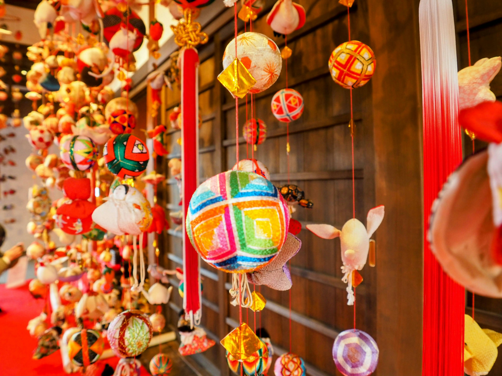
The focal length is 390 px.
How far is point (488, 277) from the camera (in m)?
0.18
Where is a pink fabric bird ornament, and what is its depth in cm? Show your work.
Location: (352, 243)
Edge pixels: (347, 303), (371, 209)
Span in pixels = sqrt((371 - 347)^2 + (303 - 209)^2) = 97 px
Actual span ≈ 9.4 cm
Distance = focal length * actual span / span in pixels = 390 * 9.4 / 97 = 37.8 cm
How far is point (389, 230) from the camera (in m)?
0.49
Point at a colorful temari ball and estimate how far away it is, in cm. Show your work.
Location: (237, 221)
Edge pixels: (194, 192), (279, 249)
Span in pixels = sqrt((279 - 194)^2 + (249 - 192)^2) = 102 px
Actual span ≈ 6.8 cm
Distance = focal length * actual span / span in pixels = 390 * 6.8 / 102 = 26.0 cm
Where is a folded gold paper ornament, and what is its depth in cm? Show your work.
Location: (242, 342)
Edge pixels: (221, 343), (262, 342)
Span in pixels = sqrt((262 - 221)^2 + (343 - 342)^2) = 41 px
Actual span ≈ 3.6 cm
Distance = focal length * actual span / span in pixels = 390 * 3.6 / 41 = 34.2 cm
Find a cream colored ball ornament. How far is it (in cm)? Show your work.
Location: (256, 58)
Edge pixels: (234, 38), (276, 80)
Span in pixels = sqrt((276 - 234)^2 + (80 - 38)^2) = 59 px
Actual span ≈ 5.2 cm
Distance = focal length * actual span / span in pixels = 390 * 5.2 / 59 = 34.4 cm
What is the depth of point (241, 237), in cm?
25.3
